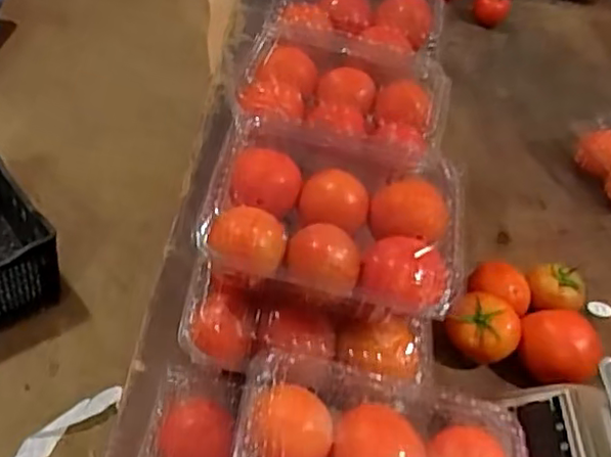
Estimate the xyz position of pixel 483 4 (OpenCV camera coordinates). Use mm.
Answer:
(332, -422, 1211)

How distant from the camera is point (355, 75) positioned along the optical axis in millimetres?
650

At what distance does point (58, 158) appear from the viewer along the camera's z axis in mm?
1758

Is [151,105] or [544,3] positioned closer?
[544,3]

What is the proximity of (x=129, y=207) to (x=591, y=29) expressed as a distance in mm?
1173

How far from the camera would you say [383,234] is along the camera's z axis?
1.733ft

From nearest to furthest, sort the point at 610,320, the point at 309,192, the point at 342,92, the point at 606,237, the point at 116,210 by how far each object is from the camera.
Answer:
the point at 309,192 → the point at 342,92 → the point at 610,320 → the point at 606,237 → the point at 116,210

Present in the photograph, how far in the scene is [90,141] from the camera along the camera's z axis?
1835mm

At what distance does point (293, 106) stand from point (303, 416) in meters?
0.270

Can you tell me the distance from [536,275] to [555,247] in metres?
0.138

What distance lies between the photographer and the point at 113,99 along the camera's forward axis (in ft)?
6.365

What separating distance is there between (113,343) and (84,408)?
0.169 meters

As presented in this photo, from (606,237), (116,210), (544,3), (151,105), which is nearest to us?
(606,237)

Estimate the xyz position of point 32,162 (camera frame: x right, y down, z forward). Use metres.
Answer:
(-0.766, -0.184, 1.711)

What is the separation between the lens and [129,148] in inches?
73.02

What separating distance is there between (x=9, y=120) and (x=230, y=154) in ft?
5.033

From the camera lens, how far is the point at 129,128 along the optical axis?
1.896 meters

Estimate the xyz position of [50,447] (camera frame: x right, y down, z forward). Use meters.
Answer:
(-0.498, 0.426, 1.247)

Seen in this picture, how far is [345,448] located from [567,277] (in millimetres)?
381

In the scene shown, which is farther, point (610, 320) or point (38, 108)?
point (38, 108)

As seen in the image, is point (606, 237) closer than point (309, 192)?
No

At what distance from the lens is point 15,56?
1904 mm

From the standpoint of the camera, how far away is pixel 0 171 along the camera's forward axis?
141.7 centimetres
